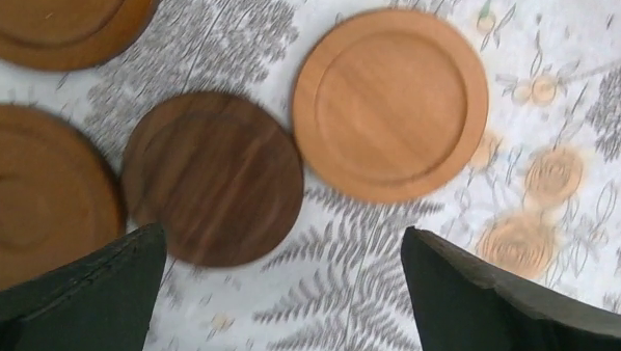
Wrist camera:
**Question:** Looking at this photo, what's the depth of the spot at (442, 274)?
[a] 7.3 centimetres
[b] 11.4 centimetres
[c] 4.6 centimetres
[d] 2.9 centimetres
**Answer:** [b] 11.4 centimetres

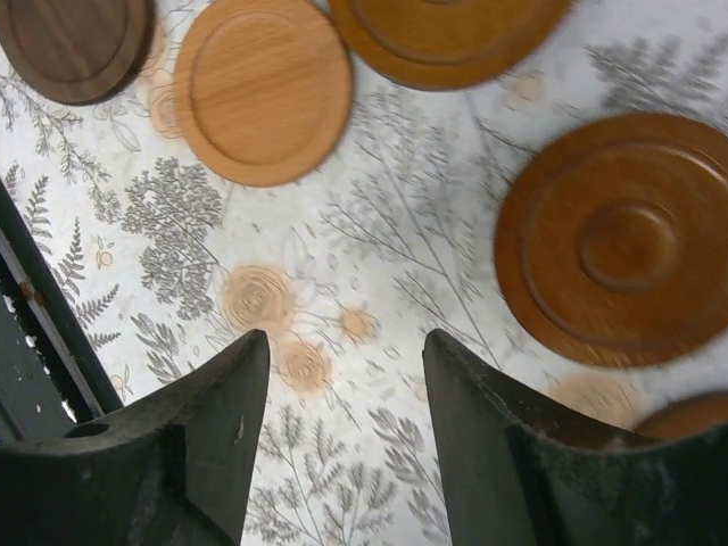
**Question:** Looking at this photo, what's the depth of the spot at (193, 81)?
[a] 23.5 centimetres
[b] 5.1 centimetres
[c] 10.9 centimetres
**Answer:** [a] 23.5 centimetres

